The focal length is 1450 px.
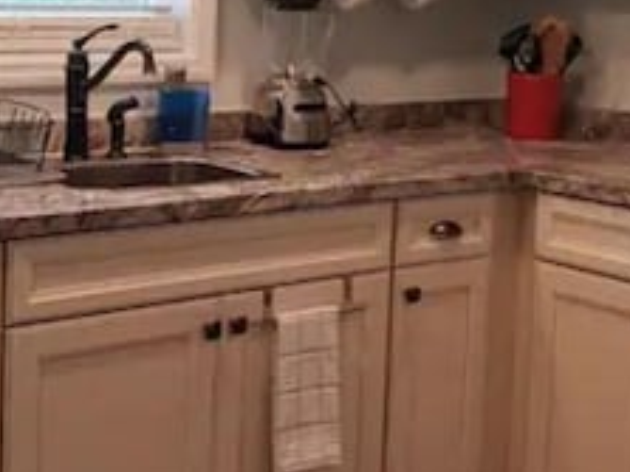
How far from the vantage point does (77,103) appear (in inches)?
116

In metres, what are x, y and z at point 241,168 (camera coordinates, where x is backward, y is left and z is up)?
(-3.00, 0.15, 0.14)

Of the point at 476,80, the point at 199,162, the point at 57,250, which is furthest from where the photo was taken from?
the point at 476,80

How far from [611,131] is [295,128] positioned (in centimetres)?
90

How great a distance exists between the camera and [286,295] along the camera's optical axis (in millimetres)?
2786

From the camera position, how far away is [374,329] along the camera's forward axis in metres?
2.96

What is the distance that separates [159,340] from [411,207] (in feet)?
2.11

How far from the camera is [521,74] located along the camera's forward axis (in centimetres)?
365

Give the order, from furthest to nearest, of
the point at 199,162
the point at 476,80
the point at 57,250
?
the point at 476,80
the point at 199,162
the point at 57,250

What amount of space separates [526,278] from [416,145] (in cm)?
45

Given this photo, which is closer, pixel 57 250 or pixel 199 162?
pixel 57 250

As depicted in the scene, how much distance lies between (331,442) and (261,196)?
0.54 metres

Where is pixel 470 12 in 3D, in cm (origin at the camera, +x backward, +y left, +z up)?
(-384, -41, 59)

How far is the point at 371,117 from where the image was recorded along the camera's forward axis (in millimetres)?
3650

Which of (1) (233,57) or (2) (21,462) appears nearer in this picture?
(2) (21,462)

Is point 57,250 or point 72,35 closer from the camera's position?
point 57,250

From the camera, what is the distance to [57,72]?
3.08 m

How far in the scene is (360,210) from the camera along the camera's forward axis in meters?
2.89

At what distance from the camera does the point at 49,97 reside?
10.1 ft

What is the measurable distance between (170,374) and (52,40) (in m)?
0.87

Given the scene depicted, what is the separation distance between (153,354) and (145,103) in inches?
31.3

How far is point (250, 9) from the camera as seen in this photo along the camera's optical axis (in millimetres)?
3396

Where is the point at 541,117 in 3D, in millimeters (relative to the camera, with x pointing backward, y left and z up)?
(-3639, -563, 297)
